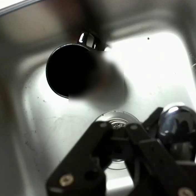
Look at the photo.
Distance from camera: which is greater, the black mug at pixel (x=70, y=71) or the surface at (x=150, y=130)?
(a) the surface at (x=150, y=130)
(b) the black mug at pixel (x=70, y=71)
b
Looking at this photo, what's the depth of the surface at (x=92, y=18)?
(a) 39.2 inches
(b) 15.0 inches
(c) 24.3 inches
b
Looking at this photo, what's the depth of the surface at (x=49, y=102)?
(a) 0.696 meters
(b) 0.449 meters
b
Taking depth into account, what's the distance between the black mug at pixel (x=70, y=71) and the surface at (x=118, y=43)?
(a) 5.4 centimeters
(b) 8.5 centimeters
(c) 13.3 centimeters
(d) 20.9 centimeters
c
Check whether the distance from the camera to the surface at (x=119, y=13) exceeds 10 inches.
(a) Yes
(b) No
a
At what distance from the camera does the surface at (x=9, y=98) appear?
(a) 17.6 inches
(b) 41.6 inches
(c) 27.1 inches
a
